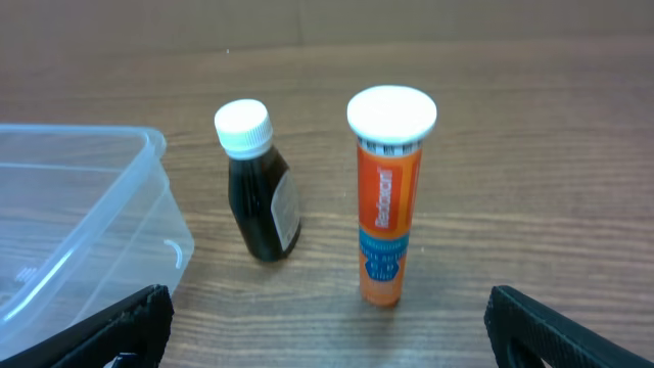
Operator: Depth to the dark bottle, please.
1: 41.5 centimeters
2: 20.3 centimeters
Robot: 2
Operator: Looking down the gripper's axis, how far ahead of the tips is the container seen at column 130, row 238?
1: 8.2 centimeters
2: 4.0 centimeters
Robot: 1
Operator: Determine if the container seen at column 130, row 238 is positioned left of the end effector.
1: No
2: Yes
Robot: 2
